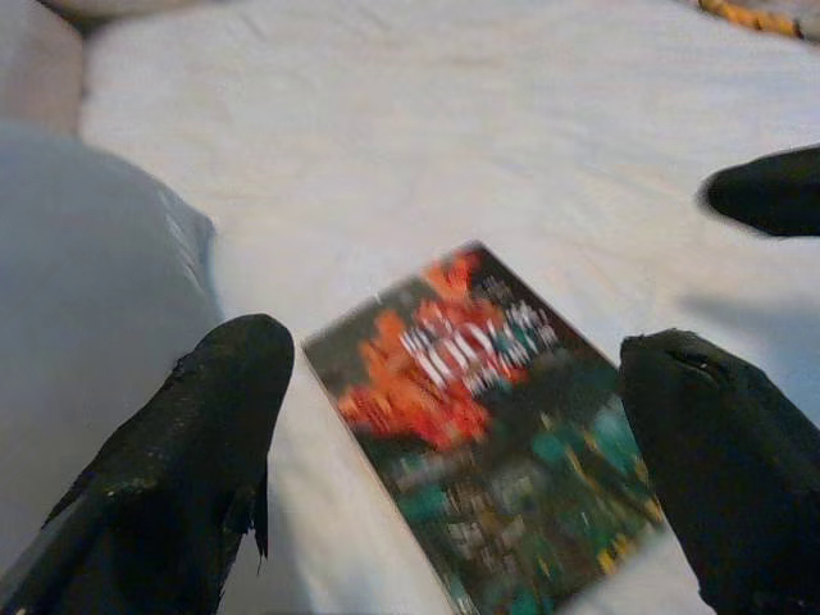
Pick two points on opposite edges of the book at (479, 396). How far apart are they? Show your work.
True span ≈ 21.2 cm
Edges: (410, 278), (589, 582)
Span in pixels = sqrt((589 - 410)^2 + (582 - 278)^2) = 353 px
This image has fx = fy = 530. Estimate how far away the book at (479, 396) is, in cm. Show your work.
Distance = focal length * true span / span in pixels = 530 * 21.2 / 353 = 31.8 cm
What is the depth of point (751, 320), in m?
0.328
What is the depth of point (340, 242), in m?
0.423
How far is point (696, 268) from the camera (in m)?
0.361
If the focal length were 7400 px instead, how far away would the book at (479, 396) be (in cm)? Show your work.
Distance = focal length * true span / span in pixels = 7400 * 21.2 / 353 = 444.4 cm
